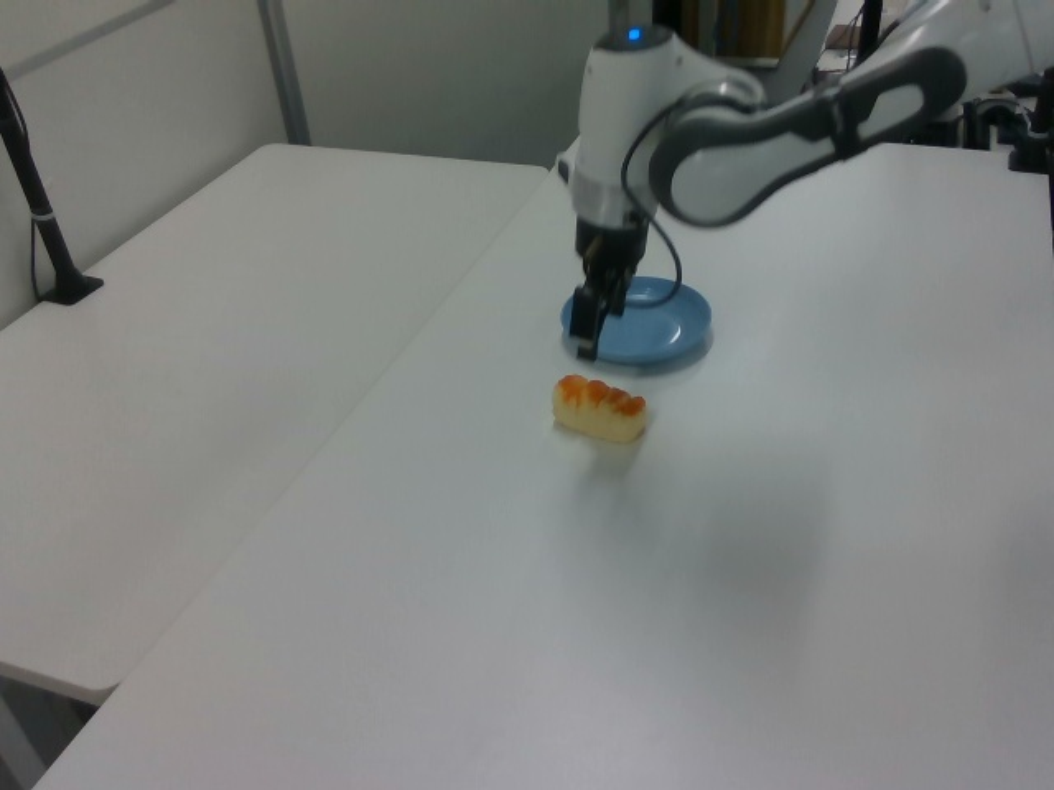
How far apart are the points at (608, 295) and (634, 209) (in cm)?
11.2
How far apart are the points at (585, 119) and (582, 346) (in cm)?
24.9
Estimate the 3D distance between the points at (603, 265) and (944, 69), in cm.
36.5
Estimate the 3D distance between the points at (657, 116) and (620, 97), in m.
0.042
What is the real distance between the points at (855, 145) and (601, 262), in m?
0.286
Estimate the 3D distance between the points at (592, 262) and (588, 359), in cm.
11.2
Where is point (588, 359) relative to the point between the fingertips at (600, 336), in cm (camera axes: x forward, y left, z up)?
-4.7, 1.6, -2.8
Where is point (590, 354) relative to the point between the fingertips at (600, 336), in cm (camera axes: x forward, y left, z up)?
-5.1, 1.4, -2.2
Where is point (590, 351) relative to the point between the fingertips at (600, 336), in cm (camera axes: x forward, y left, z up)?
-5.5, 1.5, -1.9
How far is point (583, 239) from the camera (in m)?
1.015
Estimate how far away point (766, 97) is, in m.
0.918
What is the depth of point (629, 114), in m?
0.903
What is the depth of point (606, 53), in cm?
88.2
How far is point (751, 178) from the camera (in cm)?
83.3
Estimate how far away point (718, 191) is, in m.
0.838
